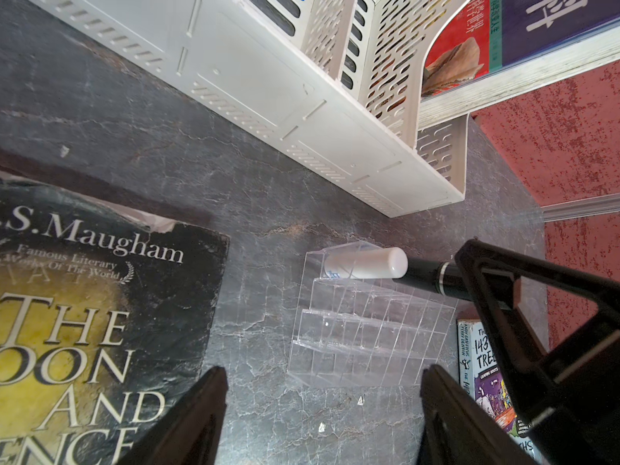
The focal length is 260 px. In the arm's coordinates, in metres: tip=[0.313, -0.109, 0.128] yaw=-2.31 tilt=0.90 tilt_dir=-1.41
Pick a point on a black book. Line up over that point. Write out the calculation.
Black book: at (56, 306)
Going straight down, the gripper lands at: (223, 333)
Error right in the picture: about -0.085 m
Error up in the picture: about 0.022 m
Picture right, in the arm's axes = (cos(yaw), sin(yaw)) = (cos(-2.31), sin(-2.31)) = (-0.674, -0.739)
Picture up, in the arm's axes = (-sin(yaw), cos(yaw)) = (0.739, -0.674)
Move = error right * picture right + error up * picture up = -0.085 * (-0.674, -0.739) + 0.022 * (0.739, -0.674) = (0.074, 0.048) m
New position = tip + move = (0.313, -0.109) + (0.074, 0.048) = (0.387, -0.061) m
Length of the move = sqrt(0.074^2 + 0.048^2) = 0.088 m
Lined up before moving (within 0.02 m)? 0.088 >= 0.02, so no
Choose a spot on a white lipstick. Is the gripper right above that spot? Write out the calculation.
White lipstick: at (366, 264)
Going straight down, the gripper lands at: (223, 333)
Error right in the picture: about 0.069 m
Error up in the picture: about 0.044 m
Picture right, in the arm's axes = (cos(yaw), sin(yaw)) = (cos(-2.31), sin(-2.31)) = (-0.674, -0.739)
Picture up, in the arm's axes = (-sin(yaw), cos(yaw)) = (0.739, -0.674)
Move = error right * picture right + error up * picture up = 0.069 * (-0.674, -0.739) + 0.044 * (0.739, -0.674) = (-0.014, -0.081) m
New position = tip + move = (0.313, -0.109) + (-0.014, -0.081) = (0.299, -0.190) m
Length of the move = sqrt((-0.014)^2 + (-0.081)^2) = 0.082 m
Lined up (within 0.02 m)? 0.082 >= 0.02, so no
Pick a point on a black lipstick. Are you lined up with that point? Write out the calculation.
Black lipstick: at (424, 277)
Going straight down, the gripper lands at: (223, 333)
Error right in the picture: about 0.095 m
Error up in the picture: about 0.035 m
Picture right, in the arm's axes = (cos(yaw), sin(yaw)) = (cos(-2.31), sin(-2.31)) = (-0.674, -0.739)
Picture up, in the arm's axes = (-sin(yaw), cos(yaw)) = (0.739, -0.674)
Move = error right * picture right + error up * picture up = 0.095 * (-0.674, -0.739) + 0.035 * (0.739, -0.674) = (-0.038, -0.094) m
New position = tip + move = (0.313, -0.109) + (-0.038, -0.094) = (0.275, -0.203) m
Length of the move = sqrt((-0.038)^2 + (-0.094)^2) = 0.101 m
Lined up (within 0.02 m)? 0.101 >= 0.02, so no
